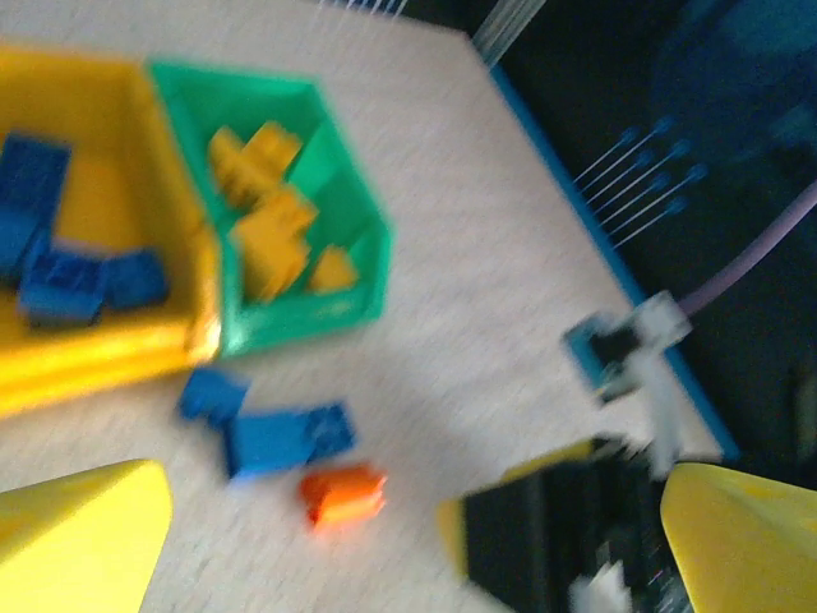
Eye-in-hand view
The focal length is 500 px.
If the green bin at <206, 98> were picked up and set down at the blue brick at <64, 281>, it would have traveled across the image to the left.
Best lateral move for the gripper to line up with the blue lego at <137, 281>: left.
The way the green bin at <206, 98> must go, vertically in the frame, to land at the blue lego at <137, 281> is down.
The answer for where the green bin at <206, 98> is vertically in the image relative to the blue brick at <64, 281> is up.
